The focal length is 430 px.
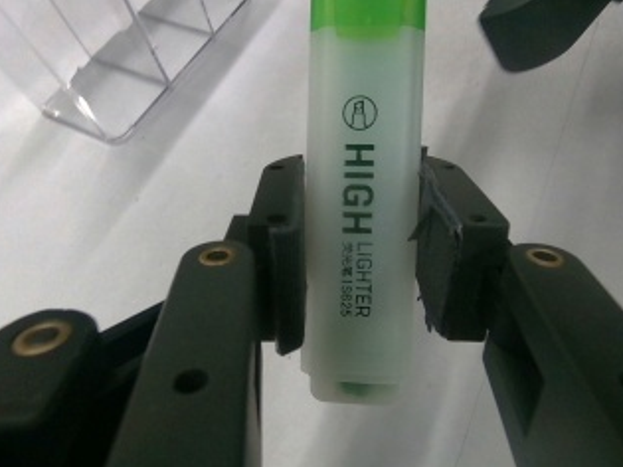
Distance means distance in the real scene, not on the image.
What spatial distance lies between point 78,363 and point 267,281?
0.031 m

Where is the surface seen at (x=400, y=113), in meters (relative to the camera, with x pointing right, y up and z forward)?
(0.017, 0.022, 0.080)

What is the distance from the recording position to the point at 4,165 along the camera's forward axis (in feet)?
0.715

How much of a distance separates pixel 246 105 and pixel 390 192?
152 millimetres

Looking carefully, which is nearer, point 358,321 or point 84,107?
point 358,321

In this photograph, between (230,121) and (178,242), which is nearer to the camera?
(178,242)

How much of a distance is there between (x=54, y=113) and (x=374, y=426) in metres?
0.217

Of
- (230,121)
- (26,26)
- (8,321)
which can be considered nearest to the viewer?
(26,26)

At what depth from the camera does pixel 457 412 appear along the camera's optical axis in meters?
0.140

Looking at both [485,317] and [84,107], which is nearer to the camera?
[485,317]

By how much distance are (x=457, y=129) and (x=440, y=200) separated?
0.426 ft

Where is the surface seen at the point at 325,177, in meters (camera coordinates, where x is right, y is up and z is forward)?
(0.003, 0.011, 0.083)

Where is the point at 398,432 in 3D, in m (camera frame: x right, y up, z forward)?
(0.029, -0.066, 0.140)

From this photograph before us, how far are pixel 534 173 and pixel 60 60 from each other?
0.199 meters

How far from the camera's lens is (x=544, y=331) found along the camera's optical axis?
0.054 metres

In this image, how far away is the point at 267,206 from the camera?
7.8 cm

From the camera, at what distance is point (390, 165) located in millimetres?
81

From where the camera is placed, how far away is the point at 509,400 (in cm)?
6.6

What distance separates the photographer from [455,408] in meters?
0.141

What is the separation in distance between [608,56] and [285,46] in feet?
0.533

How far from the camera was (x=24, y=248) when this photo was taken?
0.634 feet

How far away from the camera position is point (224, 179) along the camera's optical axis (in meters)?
0.196

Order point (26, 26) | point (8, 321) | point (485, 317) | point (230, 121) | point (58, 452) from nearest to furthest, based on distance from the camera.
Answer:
point (58, 452) → point (485, 317) → point (26, 26) → point (8, 321) → point (230, 121)
